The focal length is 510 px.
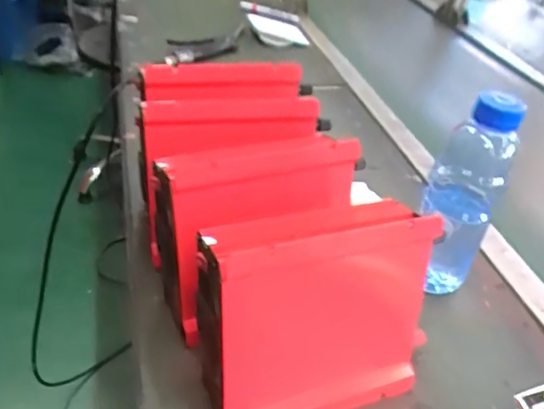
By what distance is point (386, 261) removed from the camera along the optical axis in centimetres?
38.1

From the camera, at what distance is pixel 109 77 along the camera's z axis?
4.710ft

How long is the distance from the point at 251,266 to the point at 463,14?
42.98 inches

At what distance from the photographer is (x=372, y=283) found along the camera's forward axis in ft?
1.272

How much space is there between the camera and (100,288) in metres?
1.361

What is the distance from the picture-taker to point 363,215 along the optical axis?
41.1 centimetres

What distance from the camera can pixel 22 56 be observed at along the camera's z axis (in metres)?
1.632

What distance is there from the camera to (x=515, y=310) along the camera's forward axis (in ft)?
1.740

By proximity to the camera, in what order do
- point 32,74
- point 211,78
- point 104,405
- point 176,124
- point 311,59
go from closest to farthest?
point 176,124 < point 211,78 < point 311,59 < point 104,405 < point 32,74

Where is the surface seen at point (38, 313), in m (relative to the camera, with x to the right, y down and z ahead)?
(-0.586, 0.273, 1.280)

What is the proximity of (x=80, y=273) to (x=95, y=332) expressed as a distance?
172mm

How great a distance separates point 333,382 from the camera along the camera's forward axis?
0.411 m

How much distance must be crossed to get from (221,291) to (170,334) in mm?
159

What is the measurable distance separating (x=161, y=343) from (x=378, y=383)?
0.193 metres

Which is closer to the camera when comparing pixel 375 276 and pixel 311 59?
pixel 375 276

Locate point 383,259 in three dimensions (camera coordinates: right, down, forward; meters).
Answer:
(0.082, 0.041, 0.378)

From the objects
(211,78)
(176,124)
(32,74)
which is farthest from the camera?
(32,74)

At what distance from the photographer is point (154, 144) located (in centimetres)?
47.9

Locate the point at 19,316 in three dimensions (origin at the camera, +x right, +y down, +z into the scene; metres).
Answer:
(-0.638, 0.283, 1.289)

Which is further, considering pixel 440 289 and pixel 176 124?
pixel 440 289

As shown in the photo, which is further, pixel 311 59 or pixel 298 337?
pixel 311 59

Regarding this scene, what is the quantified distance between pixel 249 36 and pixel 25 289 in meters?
0.872

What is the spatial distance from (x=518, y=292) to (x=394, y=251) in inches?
9.74
